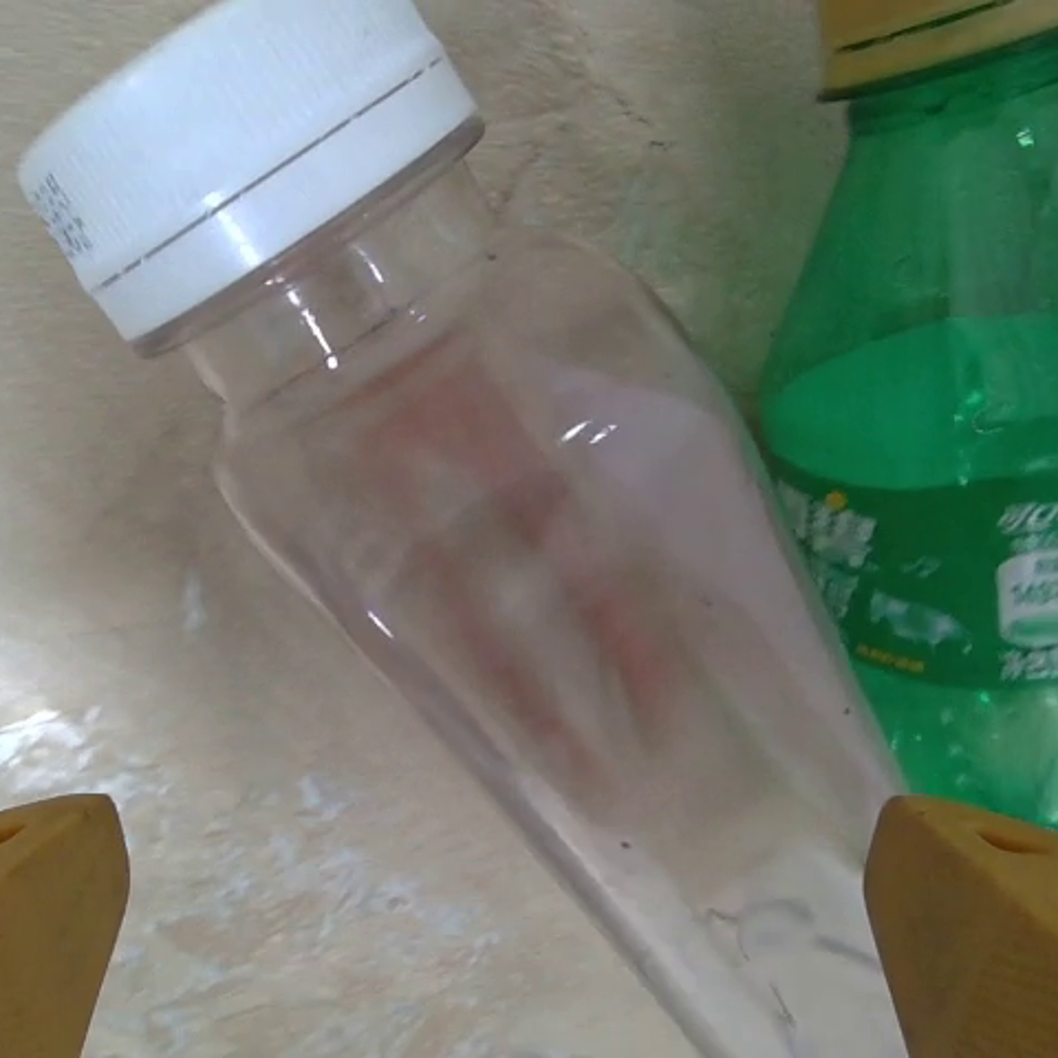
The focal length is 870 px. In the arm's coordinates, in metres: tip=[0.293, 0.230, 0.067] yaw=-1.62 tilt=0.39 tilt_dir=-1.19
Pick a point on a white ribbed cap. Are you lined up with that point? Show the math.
White ribbed cap: at (272, 111)
Spot straight below the gripper: (486, 816)
Gap right in the image ≈ -0.019 m
Gap up in the image ≈ 0.071 m
Image right, in the arm's axes = (cos(yaw), sin(yaw)) = (cos(-1.62), sin(-1.62)) = (-0.049, -0.999)
Image up, in the arm's axes = (-sin(yaw), cos(yaw)) = (0.999, -0.049)
Move = gap right × image right + gap up × image up = -0.019 × (-0.049, -0.999) + 0.071 × (0.999, -0.049) = (0.072, 0.016) m
New position = tip + move = (0.293, 0.230) + (0.072, 0.016) = (0.365, 0.246) m
Distance to move = √(0.072² + 0.016²) = 0.074 m
Lined up (within 0.02 m)? 0.074 ≥ 0.02, so no
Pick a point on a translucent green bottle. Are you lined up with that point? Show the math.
Translucent green bottle: at (984, 391)
Spot straight below the gripper: (486, 816)
Gap right in the image ≈ 0.062 m
Gap up in the image ≈ 0.045 m
Image right, in the arm's axes = (cos(yaw), sin(yaw)) = (cos(-1.62), sin(-1.62)) = (-0.049, -0.999)
Image up, in the arm's axes = (-sin(yaw), cos(yaw)) = (0.999, -0.049)
Move = gap right × image right + gap up × image up = 0.062 × (-0.049, -0.999) + 0.045 × (0.999, -0.049) = (0.042, -0.064) m
New position = tip + move = (0.293, 0.230) + (0.042, -0.064) = (0.335, 0.166) m
Distance to move = √(0.042² + (-0.064)²) = 0.077 m
Lined up (within 0.02 m)? 0.077 ≥ 0.02, so no
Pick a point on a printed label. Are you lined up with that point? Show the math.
Printed label: at (1021, 578)
Spot straight below the gripper: (486, 816)
Gap right in the image ≈ 0.066 m
Gap up in the image ≈ 0.022 m
Image right, in the arm's axes = (cos(yaw), sin(yaw)) = (cos(-1.62), sin(-1.62)) = (-0.049, -0.999)
Image up, in the arm's axes = (-sin(yaw), cos(yaw)) = (0.999, -0.049)
Move = gap right × image right + gap up × image up = 0.066 × (-0.049, -0.999) + 0.022 × (0.999, -0.049) = (0.019, -0.067) m
New position = tip + move = (0.293, 0.230) + (0.019, -0.067) = (0.312, 0.163) m
Distance to move = √(0.019² + (-0.067)²) = 0.070 m
Lined up (within 0.02 m)? 0.070 ≥ 0.02, so no
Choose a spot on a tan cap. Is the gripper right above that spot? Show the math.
Tan cap: at (876, 38)
Spot straight below the gripper: (486, 816)
Gap right in the image ≈ 0.053 m
Gap up in the image ≈ 0.084 m
Image right, in the arm's axes = (cos(yaw), sin(yaw)) = (cos(-1.62), sin(-1.62)) = (-0.049, -0.999)
Image up, in the arm's axes = (-sin(yaw), cos(yaw)) = (0.999, -0.049)
Move = gap right × image right + gap up × image up = 0.053 × (-0.049, -0.999) + 0.084 × (0.999, -0.049) = (0.081, -0.057) m
New position = tip + move = (0.293, 0.230) + (0.081, -0.057) = (0.374, 0.173) m
Distance to move = √(0.081² + (-0.057)²) = 0.099 m
Lined up (within 0.02 m)? 0.099 ≥ 0.02, so no
